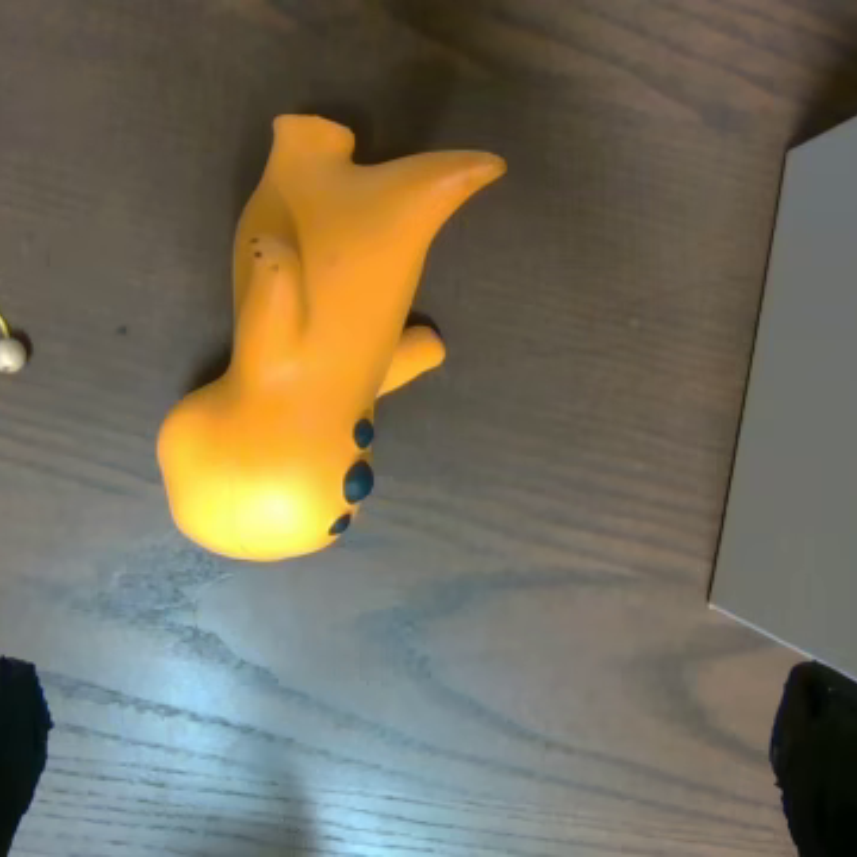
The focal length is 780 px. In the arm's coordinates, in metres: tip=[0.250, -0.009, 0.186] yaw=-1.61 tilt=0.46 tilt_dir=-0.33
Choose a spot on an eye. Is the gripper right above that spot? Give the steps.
Eye: at (358, 477)
Going straight down, the gripper lands at: (330, 533)
Offset right in the image ≈ 0.008 m
Offset up in the image ≈ 0.017 m
Image right, in the arm's axes = (cos(yaw), sin(yaw)) = (cos(-1.61), sin(-1.61)) = (-0.039, -0.999)
Image up, in the arm's axes = (-sin(yaw), cos(yaw)) = (0.999, -0.039)
Move = offset right × image right + offset up × image up = 0.008 × (-0.039, -0.999) + 0.017 × (0.999, -0.039) = (0.017, -0.009) m
Target = tip + move = (0.250, -0.009) + (0.017, -0.009) = (0.267, -0.018) m
Length of the move = √(0.017² + (-0.009)²) = 0.019 m
Lined up (within 0.02 m)? 0.019 < 0.02, so yes
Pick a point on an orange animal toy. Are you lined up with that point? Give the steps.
Orange animal toy: at (267, 432)
Going straight down, the gripper lands at: (330, 533)
Offset right in the image ≈ -0.019 m
Offset up in the image ≈ 0.031 m
Image right, in the arm's axes = (cos(yaw), sin(yaw)) = (cos(-1.61), sin(-1.61)) = (-0.039, -0.999)
Image up, in the arm's axes = (-sin(yaw), cos(yaw)) = (0.999, -0.039)
Move = offset right × image right + offset up × image up = -0.019 × (-0.039, -0.999) + 0.031 × (0.999, -0.039) = (0.032, 0.018) m
Target = tip + move = (0.250, -0.009) + (0.032, 0.018) = (0.282, 0.009) m
Length of the move = √(0.032² + 0.018²) = 0.037 m
Lined up (within 0.02 m)? 0.037 ≥ 0.02, so no
